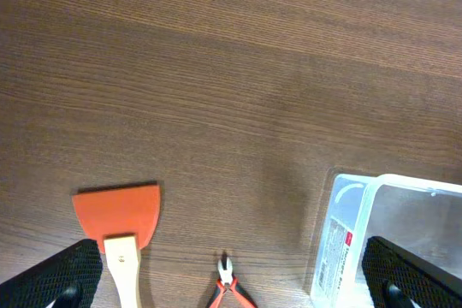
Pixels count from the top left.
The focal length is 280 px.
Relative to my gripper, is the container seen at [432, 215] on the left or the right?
Right.
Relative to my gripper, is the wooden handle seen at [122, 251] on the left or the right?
Left.
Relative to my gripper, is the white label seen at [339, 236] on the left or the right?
Right.
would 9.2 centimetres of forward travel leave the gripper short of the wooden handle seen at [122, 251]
Yep.
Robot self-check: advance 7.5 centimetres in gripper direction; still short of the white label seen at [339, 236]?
Yep.
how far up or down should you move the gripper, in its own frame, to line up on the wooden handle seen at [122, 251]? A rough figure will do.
16 centimetres down.
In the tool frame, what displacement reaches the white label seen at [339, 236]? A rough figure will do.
11 centimetres right; 13 centimetres down; 15 centimetres forward.
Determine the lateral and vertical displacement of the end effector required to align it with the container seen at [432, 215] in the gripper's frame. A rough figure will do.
25 centimetres right; 15 centimetres down.
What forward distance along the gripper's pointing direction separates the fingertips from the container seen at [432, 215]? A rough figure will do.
21 centimetres.
